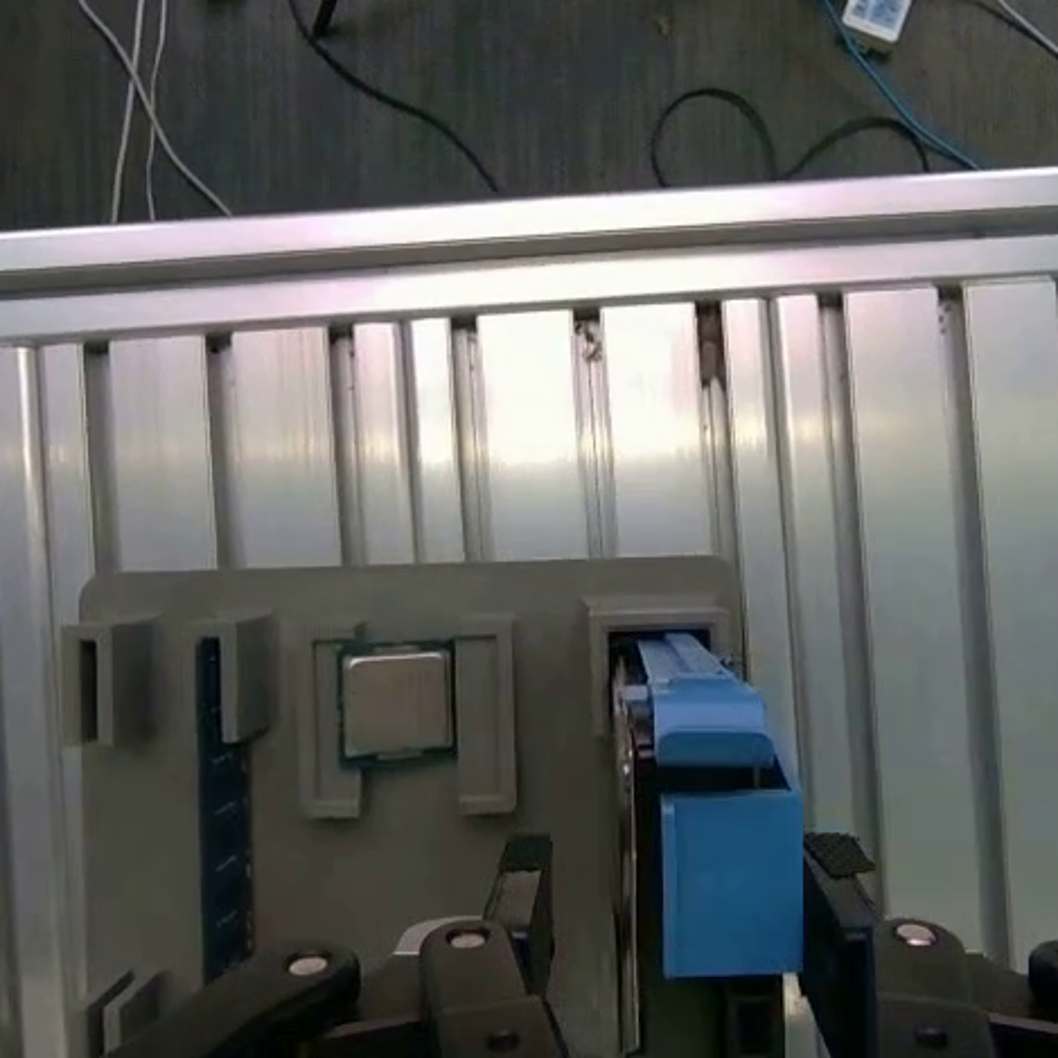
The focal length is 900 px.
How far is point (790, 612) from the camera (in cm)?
29.2
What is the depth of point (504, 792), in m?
0.27
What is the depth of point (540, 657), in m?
0.28
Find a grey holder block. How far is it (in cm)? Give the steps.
Position in the image: (109, 657)
Opposite edges: (108, 621), (108, 745)
Span in the image = 745 - 621 = 124 px
Actual span ~ 3.6 cm
Distance from the camera = focal length * actual span / span in the image = 900 * 3.6 / 124 = 26.1 cm
